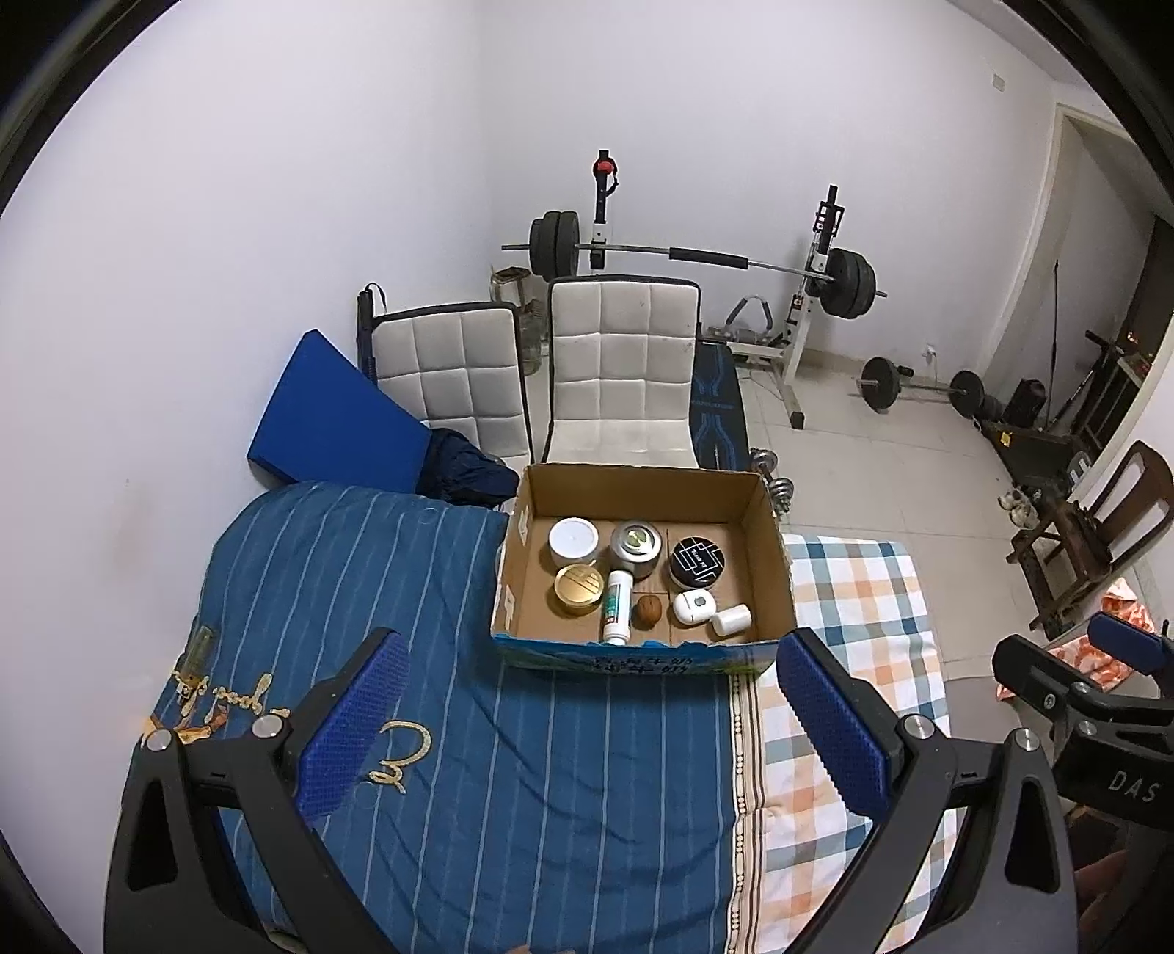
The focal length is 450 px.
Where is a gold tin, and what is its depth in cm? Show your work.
Position in the image: (578, 585)
Opposite edges: (553, 588), (603, 588)
Span in the image = 603 - 553 = 50 px
True span ≈ 6.4 cm
Distance from the camera = focal length · true span / span in the image = 450 · 6.4 / 50 = 57.6 cm
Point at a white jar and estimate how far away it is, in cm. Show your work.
Position in the image: (573, 538)
Opposite edges: (548, 539), (599, 539)
Span in the image = 599 - 548 = 51 px
True span ≈ 6.8 cm
Distance from the camera = focal length · true span / span in the image = 450 · 6.8 / 51 = 60.0 cm
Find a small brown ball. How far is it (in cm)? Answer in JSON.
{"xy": [648, 611], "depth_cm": 55.8}
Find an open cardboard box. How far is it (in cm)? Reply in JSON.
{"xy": [771, 573], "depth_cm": 53.6}
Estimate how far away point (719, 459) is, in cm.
159.6
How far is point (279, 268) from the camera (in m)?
0.62
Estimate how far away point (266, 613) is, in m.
0.52
